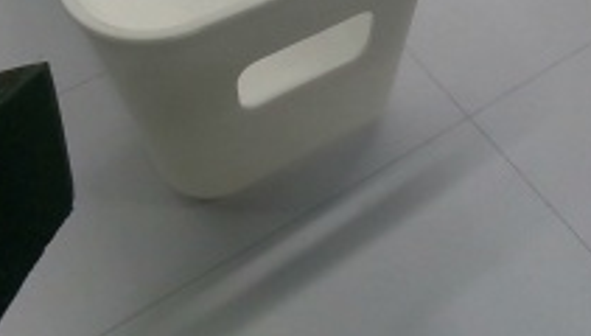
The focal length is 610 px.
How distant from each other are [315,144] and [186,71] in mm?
78

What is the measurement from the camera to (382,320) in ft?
0.624

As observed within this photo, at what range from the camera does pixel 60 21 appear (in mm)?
254

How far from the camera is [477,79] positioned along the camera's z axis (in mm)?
233

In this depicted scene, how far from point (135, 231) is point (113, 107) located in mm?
53

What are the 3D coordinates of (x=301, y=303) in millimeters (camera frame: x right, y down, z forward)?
(2, 43, 194)

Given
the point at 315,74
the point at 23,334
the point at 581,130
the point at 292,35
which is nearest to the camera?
the point at 292,35

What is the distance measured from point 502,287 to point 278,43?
0.359ft

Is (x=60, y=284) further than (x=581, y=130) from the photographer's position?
No

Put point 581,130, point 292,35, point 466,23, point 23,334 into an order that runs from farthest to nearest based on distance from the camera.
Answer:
point 466,23 → point 581,130 → point 23,334 → point 292,35

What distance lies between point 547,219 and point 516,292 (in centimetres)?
2.9

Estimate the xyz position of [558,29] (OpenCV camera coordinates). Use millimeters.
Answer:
(109, -57, 244)

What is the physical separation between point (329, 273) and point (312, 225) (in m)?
0.017

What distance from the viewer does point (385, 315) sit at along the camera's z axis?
0.191 m

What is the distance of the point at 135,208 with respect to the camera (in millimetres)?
211

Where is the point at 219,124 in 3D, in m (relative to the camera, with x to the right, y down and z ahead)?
(-0.020, -0.012, 0.165)

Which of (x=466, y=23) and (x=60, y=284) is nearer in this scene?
(x=60, y=284)

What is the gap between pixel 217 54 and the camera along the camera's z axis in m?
0.136

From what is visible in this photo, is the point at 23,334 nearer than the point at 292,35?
No

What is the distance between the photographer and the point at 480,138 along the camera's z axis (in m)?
0.220

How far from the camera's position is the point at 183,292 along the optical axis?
7.75 inches

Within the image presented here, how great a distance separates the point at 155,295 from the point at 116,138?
0.204 feet

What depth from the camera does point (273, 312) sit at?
193mm
